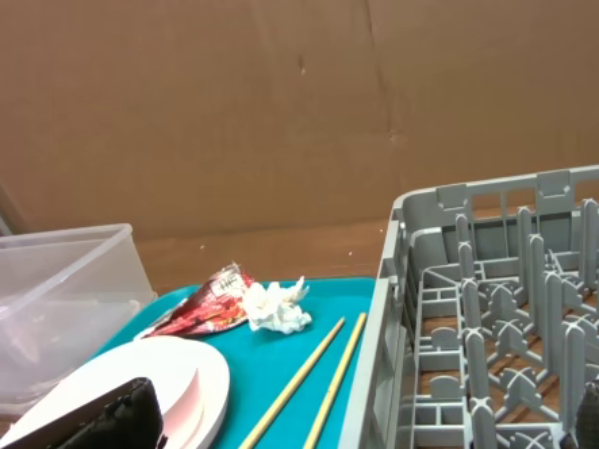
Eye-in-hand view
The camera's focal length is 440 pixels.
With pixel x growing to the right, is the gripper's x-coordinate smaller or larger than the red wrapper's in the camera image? larger
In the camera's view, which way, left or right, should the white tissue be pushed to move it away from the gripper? left
